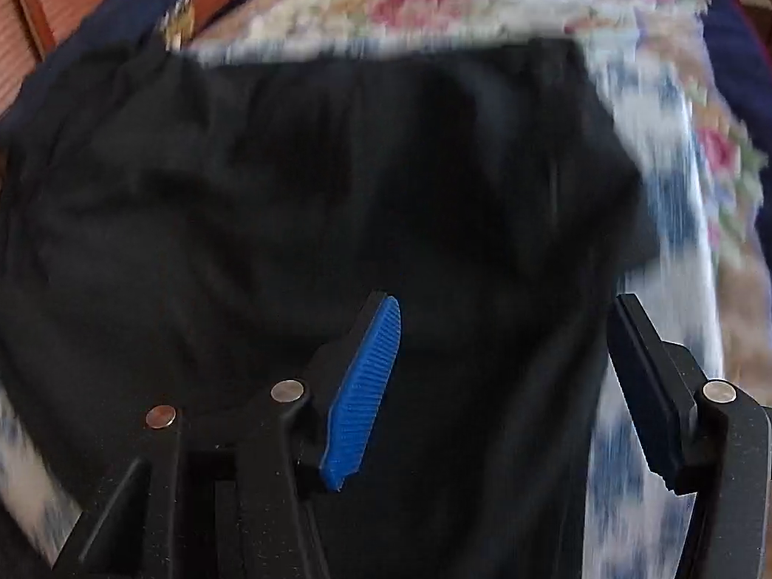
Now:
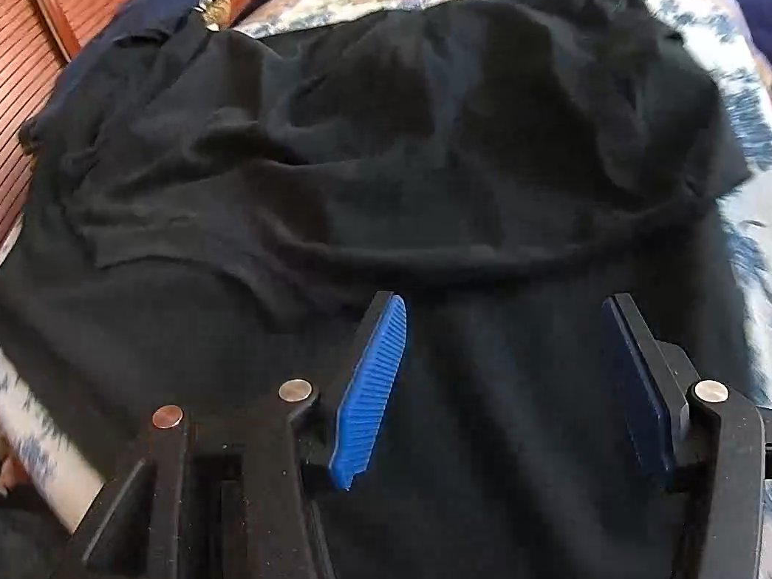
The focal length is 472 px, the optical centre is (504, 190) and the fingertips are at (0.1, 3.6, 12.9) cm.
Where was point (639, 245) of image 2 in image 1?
[535, 326]
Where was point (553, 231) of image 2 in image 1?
[457, 304]
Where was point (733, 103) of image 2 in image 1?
[654, 180]
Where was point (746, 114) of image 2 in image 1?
[668, 190]
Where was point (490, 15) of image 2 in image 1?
[422, 80]
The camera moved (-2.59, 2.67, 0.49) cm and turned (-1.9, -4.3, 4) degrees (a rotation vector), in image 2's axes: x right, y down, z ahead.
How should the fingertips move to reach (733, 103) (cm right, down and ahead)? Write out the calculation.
Match in image 1: (654, 180)
Lens distortion: too large to triangulate
Depth: about 24.5 cm
Right of the camera: about 13.2 cm
Down from the camera: about -5.0 cm
Offset = (right, down, depth) - fingertips = (13.2, -5.0, 24.5) - (0.1, 3.6, 12.9) = (13.1, -8.6, 11.6) cm
If I closed now, would that point be between the fingertips? no
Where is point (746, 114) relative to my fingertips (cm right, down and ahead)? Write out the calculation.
Match in image 1: (668, 190)
Lens distortion: too large to triangulate
Depth: about 24.2 cm
Right of the camera: about 13.9 cm
Down from the camera: about -4.4 cm
Offset = (right, down, depth) - fingertips = (13.9, -4.4, 24.2) - (0.1, 3.6, 12.9) = (13.8, -8.0, 11.3) cm
If I closed now, would that point be between the fingertips? no
